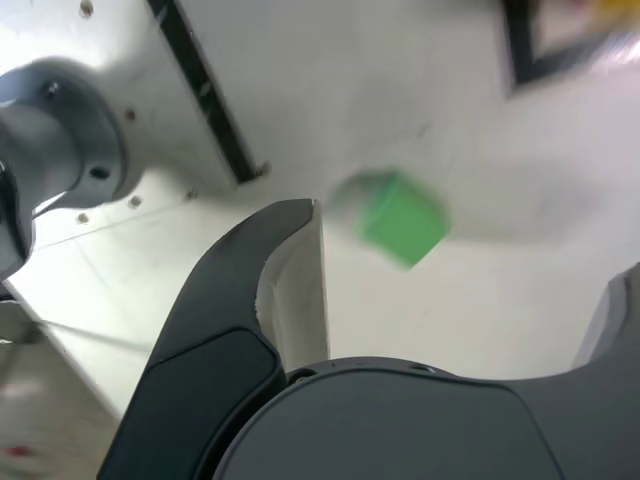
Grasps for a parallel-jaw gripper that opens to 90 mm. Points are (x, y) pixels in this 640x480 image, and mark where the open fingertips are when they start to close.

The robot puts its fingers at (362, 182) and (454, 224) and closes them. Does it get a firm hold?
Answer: Yes

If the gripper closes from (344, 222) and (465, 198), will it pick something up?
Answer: Yes

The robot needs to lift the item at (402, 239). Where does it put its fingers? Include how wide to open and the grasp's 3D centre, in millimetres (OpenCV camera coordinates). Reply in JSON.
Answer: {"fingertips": [[353, 226], [455, 196]], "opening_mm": 71, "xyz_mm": [58, -19, 265]}

